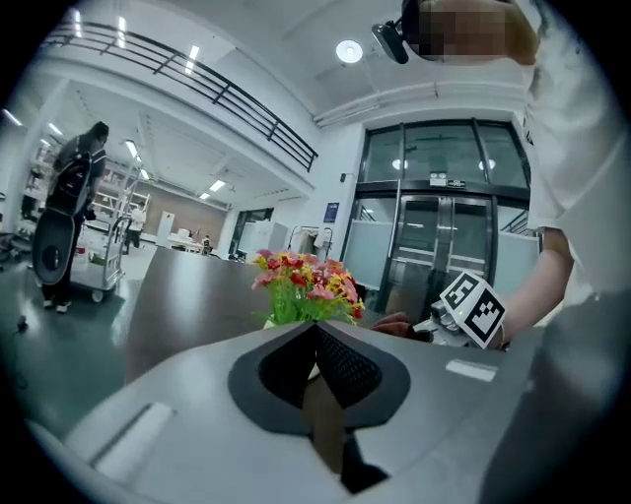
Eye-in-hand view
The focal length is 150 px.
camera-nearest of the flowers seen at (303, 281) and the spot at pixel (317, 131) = The flowers seen at (303, 281)
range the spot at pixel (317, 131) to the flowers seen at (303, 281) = 5.14 m
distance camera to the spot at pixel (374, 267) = 2.71 m
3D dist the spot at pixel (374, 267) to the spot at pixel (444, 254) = 1.25 m
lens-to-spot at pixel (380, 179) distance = 3.04 m
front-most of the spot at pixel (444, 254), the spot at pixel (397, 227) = The spot at pixel (444, 254)
